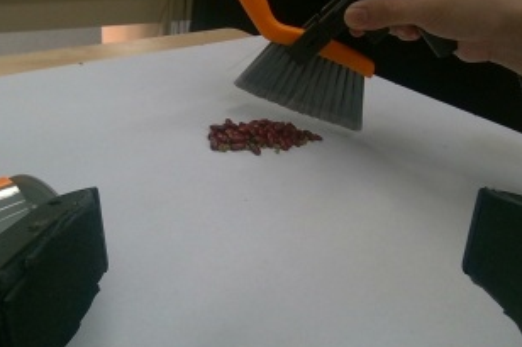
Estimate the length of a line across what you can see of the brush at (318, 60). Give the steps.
Actual size ≈ 11.5 cm
Endpoints: (255, 60), (370, 60)
Size in the image = 370 - 255 = 115 px
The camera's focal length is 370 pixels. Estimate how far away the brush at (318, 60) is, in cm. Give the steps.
Depth = focal length · actual size / size in the image = 370 · 11.5 / 115 = 37.0 cm
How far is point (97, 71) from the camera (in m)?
0.42
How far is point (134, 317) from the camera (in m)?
0.19
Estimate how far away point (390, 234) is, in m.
0.29
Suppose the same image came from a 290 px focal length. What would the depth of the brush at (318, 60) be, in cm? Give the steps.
Depth = focal length · actual size / size in the image = 290 · 11.5 / 115 = 29.0 cm
